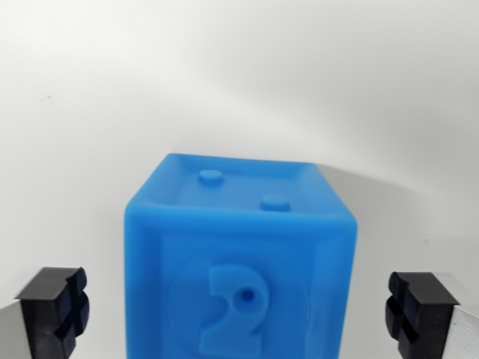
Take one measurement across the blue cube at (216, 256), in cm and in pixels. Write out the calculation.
Actual size ≈ 5.5 cm
Edge pixels: (125, 256), (352, 256)
Size in the image = 352 - 125 = 227 px
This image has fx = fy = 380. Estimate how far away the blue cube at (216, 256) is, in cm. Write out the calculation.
Depth = focal length · actual size / size in the image = 380 · 5.5 / 227 = 9.2 cm
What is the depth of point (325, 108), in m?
0.13
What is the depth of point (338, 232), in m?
0.09
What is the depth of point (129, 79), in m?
0.13
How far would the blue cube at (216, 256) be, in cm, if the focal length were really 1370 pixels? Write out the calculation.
Depth = focal length · actual size / size in the image = 1370 · 5.5 / 227 = 33.2 cm
